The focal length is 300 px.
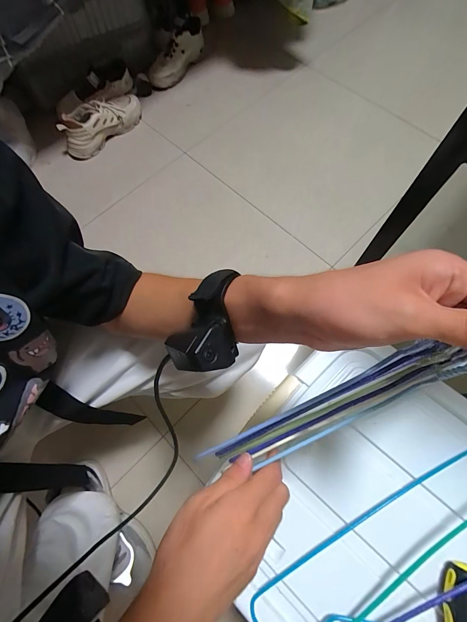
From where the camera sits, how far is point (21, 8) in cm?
68.0

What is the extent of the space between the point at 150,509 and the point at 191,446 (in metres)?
0.15

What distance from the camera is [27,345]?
0.29 metres

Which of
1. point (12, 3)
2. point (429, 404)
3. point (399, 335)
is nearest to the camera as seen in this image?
point (399, 335)

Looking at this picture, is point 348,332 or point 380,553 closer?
point 348,332

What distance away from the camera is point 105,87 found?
1.01 m

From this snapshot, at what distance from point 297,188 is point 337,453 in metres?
0.84

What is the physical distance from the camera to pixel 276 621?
32.8 centimetres

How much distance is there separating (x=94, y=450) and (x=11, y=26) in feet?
3.22

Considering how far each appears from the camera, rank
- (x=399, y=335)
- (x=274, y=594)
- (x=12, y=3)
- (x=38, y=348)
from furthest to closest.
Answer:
(x=12, y=3) > (x=274, y=594) > (x=38, y=348) > (x=399, y=335)

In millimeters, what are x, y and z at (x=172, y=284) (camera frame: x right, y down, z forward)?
(-63, -27, 312)

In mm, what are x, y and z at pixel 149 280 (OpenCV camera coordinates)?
(-92, -34, 331)

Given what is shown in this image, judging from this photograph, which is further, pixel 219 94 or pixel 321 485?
pixel 219 94

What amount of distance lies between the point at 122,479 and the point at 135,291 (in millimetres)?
515

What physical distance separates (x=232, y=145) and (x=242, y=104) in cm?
20.5

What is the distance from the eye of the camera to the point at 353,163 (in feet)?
3.35

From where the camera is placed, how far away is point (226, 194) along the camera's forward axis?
883 mm

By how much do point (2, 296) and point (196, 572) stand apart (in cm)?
25.7

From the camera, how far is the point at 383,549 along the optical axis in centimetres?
35.5

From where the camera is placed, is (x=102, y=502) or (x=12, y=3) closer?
(x=102, y=502)

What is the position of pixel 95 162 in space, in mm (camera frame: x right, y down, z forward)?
(-455, -489, 1002)

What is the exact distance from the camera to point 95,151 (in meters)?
0.99

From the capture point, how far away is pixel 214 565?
22.2 cm
